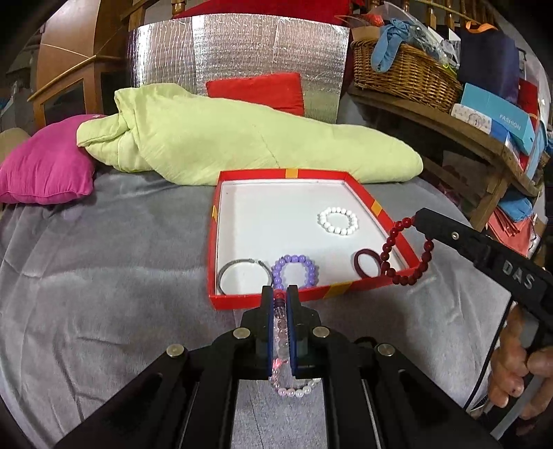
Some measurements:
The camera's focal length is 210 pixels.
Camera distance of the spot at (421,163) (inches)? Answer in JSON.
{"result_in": 17.9}
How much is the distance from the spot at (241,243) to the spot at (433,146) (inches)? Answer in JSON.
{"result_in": 38.8}
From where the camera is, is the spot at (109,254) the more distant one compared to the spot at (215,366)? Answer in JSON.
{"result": true}
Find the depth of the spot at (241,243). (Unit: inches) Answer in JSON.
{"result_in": 11.1}
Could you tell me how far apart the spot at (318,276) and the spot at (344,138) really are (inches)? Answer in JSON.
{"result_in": 13.6}
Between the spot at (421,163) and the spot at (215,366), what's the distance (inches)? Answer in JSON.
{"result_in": 24.5}
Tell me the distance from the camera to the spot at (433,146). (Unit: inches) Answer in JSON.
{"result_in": 28.2}
